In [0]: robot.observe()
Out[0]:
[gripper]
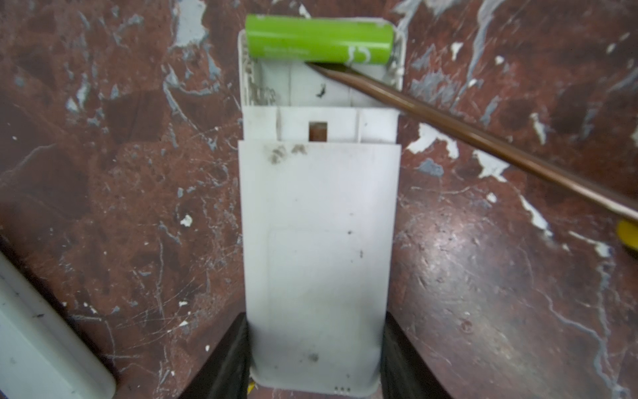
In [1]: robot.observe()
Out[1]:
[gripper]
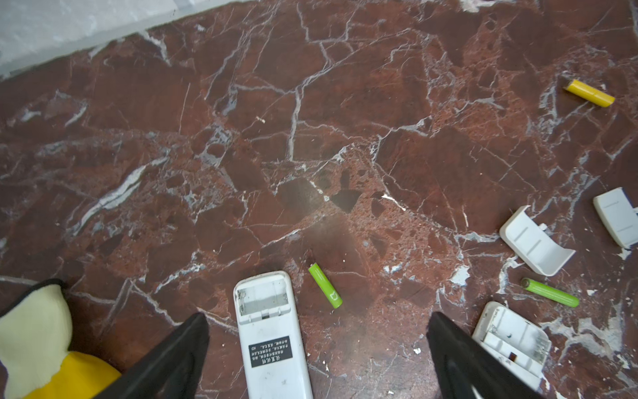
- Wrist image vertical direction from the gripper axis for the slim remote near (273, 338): down
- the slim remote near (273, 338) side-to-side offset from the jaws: left 3.8 centimetres
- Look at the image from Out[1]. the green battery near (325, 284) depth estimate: 21.5 centimetres
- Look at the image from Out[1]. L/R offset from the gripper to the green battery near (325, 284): right 0.9 centimetres
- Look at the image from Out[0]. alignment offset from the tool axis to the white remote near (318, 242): right 0.1 centimetres, up 4.3 centimetres
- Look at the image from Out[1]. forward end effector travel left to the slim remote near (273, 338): 6.6 centimetres
